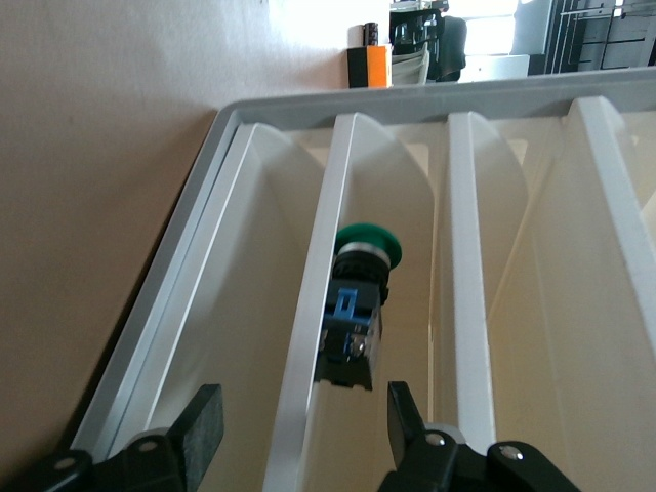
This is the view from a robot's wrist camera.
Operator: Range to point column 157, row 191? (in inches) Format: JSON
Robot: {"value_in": 8.0}
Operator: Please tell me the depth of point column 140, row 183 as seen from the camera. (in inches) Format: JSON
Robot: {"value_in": 7.5}
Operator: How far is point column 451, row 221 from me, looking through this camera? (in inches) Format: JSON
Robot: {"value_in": 7.4}
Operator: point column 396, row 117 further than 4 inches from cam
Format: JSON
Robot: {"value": true}
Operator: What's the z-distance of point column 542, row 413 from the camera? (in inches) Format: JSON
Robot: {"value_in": 9.4}
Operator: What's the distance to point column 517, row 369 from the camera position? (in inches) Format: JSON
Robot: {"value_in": 11.2}
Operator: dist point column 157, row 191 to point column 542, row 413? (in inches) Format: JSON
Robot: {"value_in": 10.0}
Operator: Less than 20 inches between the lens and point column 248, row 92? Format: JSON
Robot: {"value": true}
